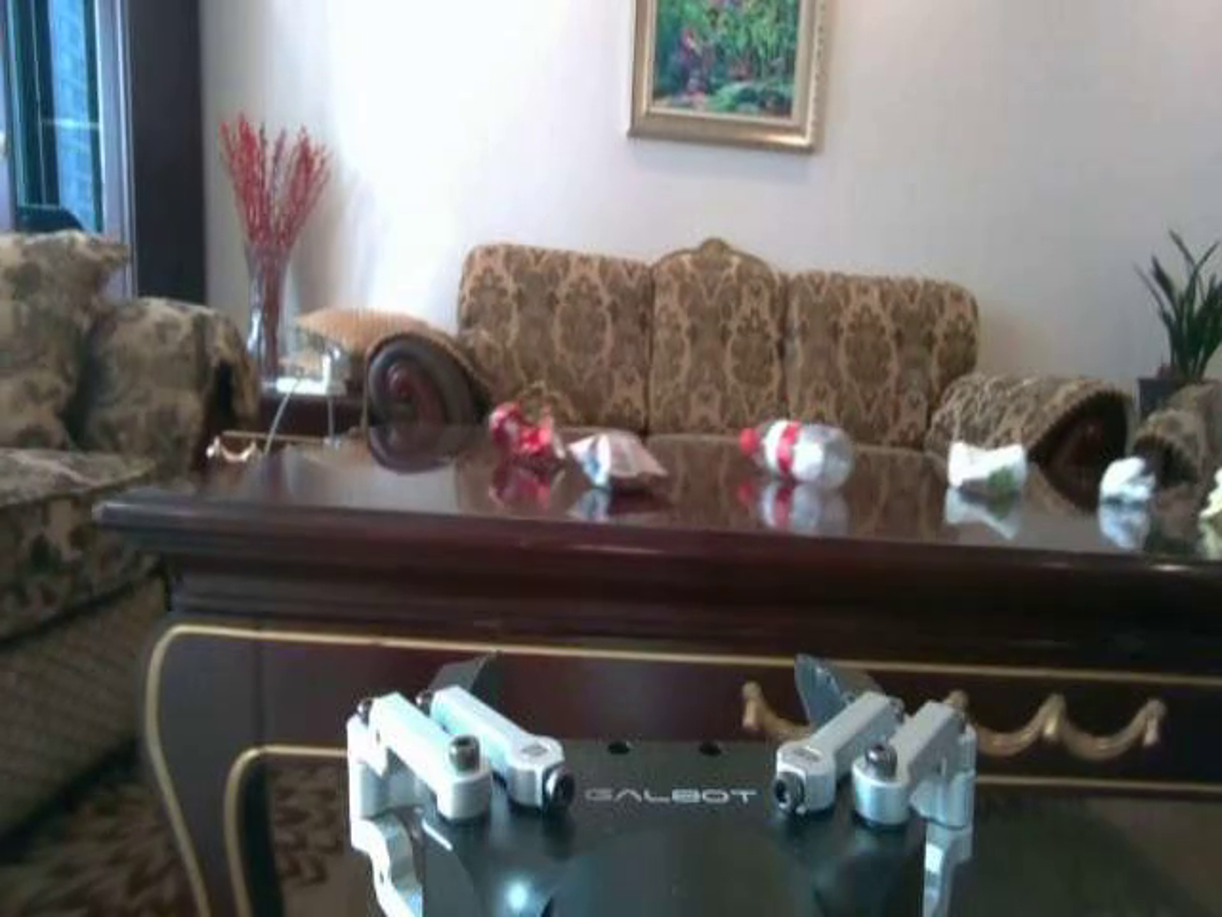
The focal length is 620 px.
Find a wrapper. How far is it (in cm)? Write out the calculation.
Position in the image: (617, 463)
Edges: (590, 481), (641, 445)
Size in pixels = sqrt((641 - 590)^2 + (481 - 445)^2) = 62 px
Real size ≈ 7.1 cm
Distance from the camera = focal length * real size / size in pixels = 620 * 7.1 / 62 = 71.0 cm
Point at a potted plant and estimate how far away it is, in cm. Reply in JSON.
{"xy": [1190, 304], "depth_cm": 248.6}
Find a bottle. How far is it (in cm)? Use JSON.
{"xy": [812, 453], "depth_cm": 86.0}
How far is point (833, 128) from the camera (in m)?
2.630
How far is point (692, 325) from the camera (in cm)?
238.3
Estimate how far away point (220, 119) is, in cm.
257.1
